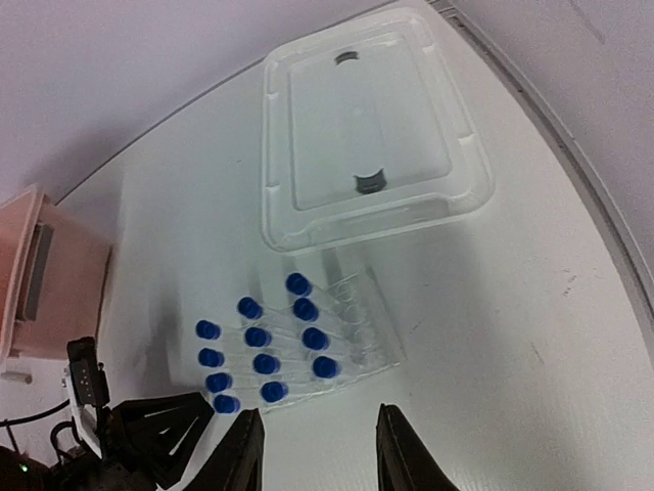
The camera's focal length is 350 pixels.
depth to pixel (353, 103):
35.6 cm
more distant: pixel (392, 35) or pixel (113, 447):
pixel (392, 35)
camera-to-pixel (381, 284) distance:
28.4 cm
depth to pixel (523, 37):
26.9 cm
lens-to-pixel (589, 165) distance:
24.3 cm
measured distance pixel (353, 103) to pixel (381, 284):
19.8 cm
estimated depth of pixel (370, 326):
27.7 cm
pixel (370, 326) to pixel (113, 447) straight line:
23.2 cm
